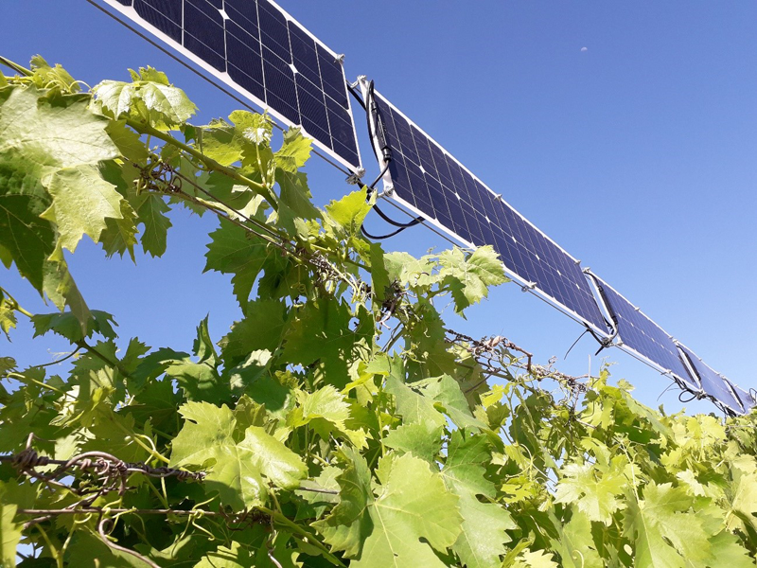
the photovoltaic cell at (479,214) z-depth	249.3 cm
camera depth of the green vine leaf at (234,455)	85.0 cm
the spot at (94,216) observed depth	79.5 cm
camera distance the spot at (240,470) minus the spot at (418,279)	-30.2 cm
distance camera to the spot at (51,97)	78.9 cm
